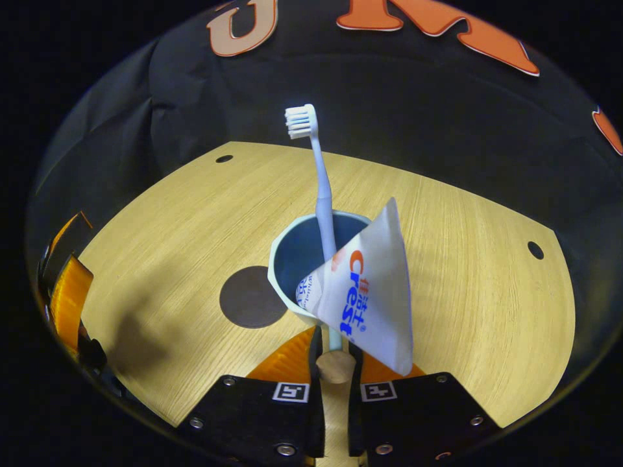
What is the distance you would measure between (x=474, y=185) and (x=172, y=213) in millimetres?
687

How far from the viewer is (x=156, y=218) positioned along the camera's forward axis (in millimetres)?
366

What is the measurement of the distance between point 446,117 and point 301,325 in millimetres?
476

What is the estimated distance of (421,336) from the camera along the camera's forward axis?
179 millimetres

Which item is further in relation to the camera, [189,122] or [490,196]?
[189,122]

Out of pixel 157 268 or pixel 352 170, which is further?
pixel 352 170

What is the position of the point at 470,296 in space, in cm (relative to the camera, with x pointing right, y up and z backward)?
(20.9, -9.4, -20.3)

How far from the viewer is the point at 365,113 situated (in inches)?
15.06

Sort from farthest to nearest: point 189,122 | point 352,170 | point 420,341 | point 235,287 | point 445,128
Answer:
point 189,122
point 352,170
point 445,128
point 235,287
point 420,341

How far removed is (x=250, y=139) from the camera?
0.629 meters

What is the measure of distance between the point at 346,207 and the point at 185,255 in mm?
281

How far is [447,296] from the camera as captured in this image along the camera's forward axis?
209mm

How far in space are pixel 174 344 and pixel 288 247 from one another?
8.49 inches

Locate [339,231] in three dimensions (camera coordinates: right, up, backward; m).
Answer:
(0.021, 0.002, -0.153)

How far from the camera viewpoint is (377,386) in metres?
0.059

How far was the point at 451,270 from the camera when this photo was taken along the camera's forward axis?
0.235 metres

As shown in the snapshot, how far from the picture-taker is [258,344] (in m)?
0.189
